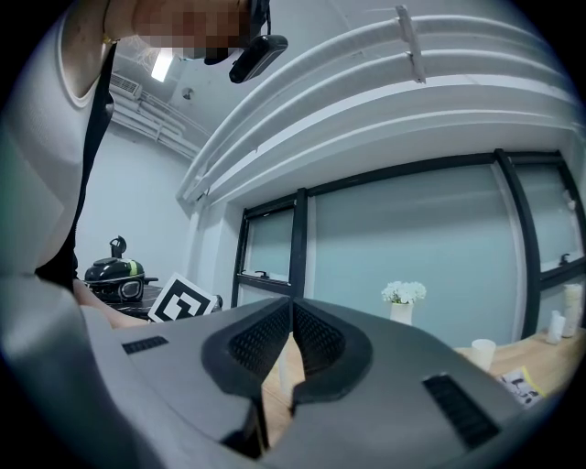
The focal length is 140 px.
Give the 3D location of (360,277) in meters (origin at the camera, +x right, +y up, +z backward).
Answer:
(0.436, -0.311, -0.850)

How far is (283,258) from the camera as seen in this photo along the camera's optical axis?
127.0cm

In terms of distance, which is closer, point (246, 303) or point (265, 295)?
point (265, 295)

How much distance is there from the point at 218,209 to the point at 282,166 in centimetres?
114.7

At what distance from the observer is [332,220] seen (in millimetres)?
1084

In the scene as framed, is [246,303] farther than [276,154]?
Yes

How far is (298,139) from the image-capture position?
0.951 meters

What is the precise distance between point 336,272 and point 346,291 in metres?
0.154

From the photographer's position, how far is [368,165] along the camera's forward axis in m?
0.854

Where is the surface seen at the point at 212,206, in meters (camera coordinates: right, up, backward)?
(-1.262, 0.371, -1.914)

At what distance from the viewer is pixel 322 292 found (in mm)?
977

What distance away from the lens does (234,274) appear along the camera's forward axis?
5.051 feet

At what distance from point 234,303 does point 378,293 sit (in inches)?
59.13

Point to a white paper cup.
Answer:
(482, 353)

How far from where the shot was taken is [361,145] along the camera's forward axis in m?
0.700

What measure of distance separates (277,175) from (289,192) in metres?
0.261

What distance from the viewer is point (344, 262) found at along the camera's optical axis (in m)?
0.941

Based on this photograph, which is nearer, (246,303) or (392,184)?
(392,184)
